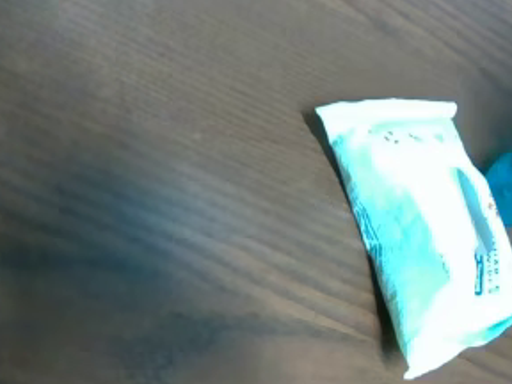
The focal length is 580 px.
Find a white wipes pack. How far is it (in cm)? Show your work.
Location: (427, 216)
Edges: (388, 100), (470, 345)
Apparent span = sqrt((470 - 388)**2 + (345 - 100)**2) = 258 px
True span ~ 11.4 cm
Depth = focal length * true span / apparent span = 580 * 11.4 / 258 = 25.6 cm
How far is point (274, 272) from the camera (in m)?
0.24
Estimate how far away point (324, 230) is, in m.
0.26
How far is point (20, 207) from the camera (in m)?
0.21
